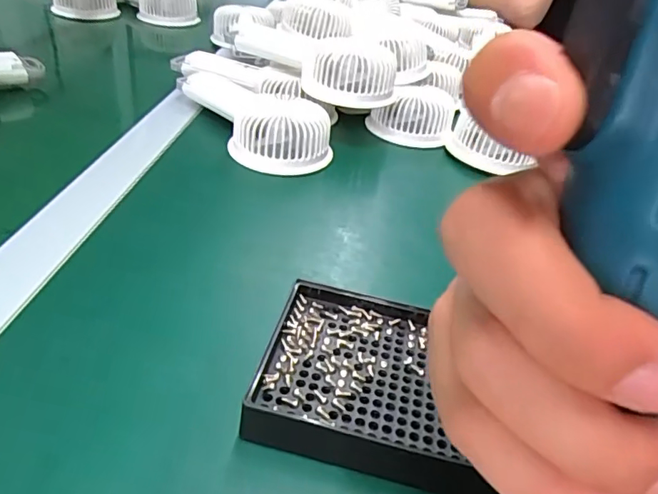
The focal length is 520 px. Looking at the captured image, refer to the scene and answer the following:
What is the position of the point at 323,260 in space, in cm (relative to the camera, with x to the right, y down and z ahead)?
(-0.4, 0.9, 34.1)

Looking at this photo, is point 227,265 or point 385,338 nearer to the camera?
point 385,338

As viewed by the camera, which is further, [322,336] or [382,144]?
[382,144]

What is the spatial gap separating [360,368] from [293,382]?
0.034 meters

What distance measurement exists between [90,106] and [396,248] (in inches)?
26.75

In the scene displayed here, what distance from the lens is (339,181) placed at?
428mm

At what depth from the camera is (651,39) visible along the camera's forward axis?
8.2 centimetres

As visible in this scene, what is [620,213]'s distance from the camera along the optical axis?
9.2cm

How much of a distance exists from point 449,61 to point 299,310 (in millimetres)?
458

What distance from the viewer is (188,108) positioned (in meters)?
0.507

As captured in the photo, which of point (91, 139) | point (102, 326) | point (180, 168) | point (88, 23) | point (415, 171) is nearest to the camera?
point (102, 326)

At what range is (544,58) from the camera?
86 millimetres

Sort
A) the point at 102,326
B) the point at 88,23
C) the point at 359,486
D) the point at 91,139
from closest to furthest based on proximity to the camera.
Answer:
the point at 359,486 < the point at 102,326 < the point at 88,23 < the point at 91,139

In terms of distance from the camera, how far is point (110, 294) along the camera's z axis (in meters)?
0.320

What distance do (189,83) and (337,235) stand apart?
0.784 ft

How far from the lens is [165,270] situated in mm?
332

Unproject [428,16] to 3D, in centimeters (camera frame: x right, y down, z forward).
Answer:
(16.5, -38.2, 86.2)

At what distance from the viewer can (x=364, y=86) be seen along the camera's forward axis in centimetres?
47.1

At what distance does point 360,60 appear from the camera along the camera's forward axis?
456 millimetres

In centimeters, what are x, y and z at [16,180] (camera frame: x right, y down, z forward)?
(-52.7, -11.2, 87.8)

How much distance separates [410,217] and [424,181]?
0.066m

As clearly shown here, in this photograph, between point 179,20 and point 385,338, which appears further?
point 179,20
